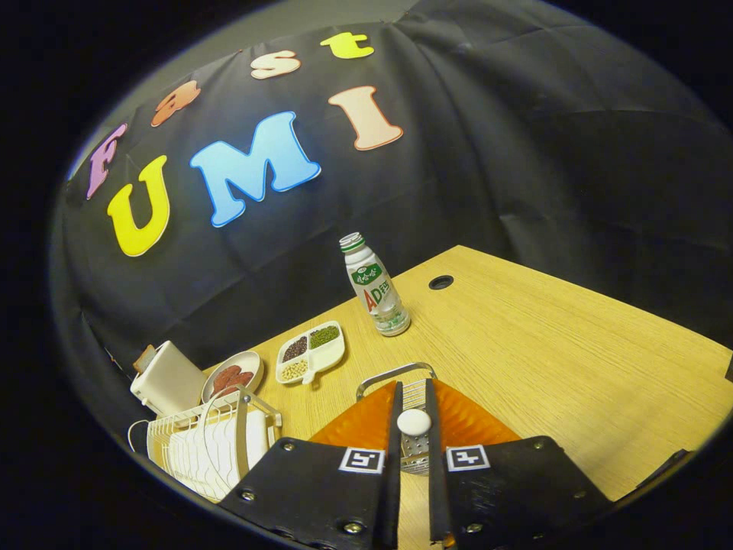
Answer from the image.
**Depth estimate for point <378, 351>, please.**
Maybe 38.3 centimetres.

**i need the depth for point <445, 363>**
Point <445, 363> sits about 29.6 centimetres away.

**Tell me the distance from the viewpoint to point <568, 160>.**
Point <568, 160> sits about 42.3 centimetres away.

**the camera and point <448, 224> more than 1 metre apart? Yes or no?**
No.

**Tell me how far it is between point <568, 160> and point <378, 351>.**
Looks like 69.3 centimetres.

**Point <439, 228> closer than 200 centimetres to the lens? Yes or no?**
Yes.

